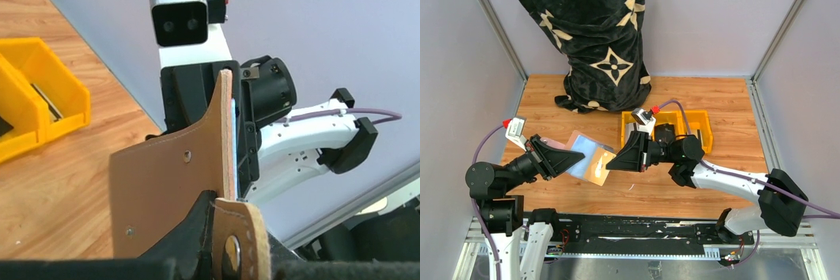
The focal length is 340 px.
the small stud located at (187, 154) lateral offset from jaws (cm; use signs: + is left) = 2.0
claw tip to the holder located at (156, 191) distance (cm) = 5.4
